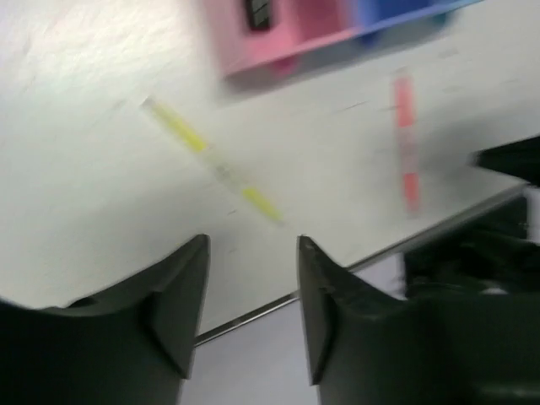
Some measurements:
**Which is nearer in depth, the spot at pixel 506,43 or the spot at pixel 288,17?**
the spot at pixel 288,17

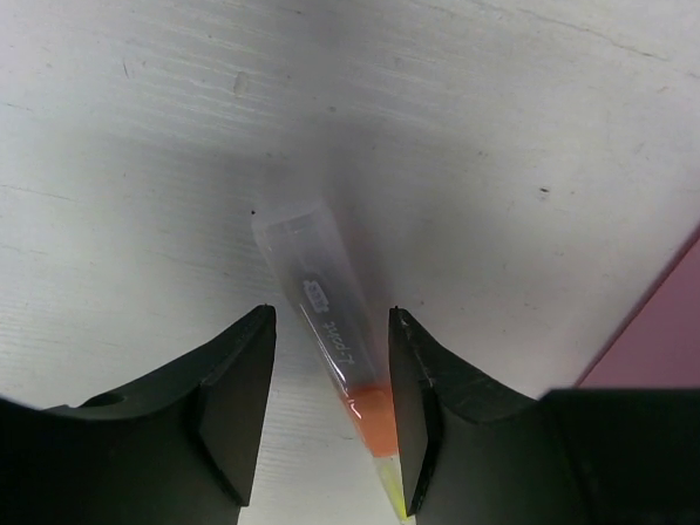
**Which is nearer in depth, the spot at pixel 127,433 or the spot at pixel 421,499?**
the spot at pixel 127,433

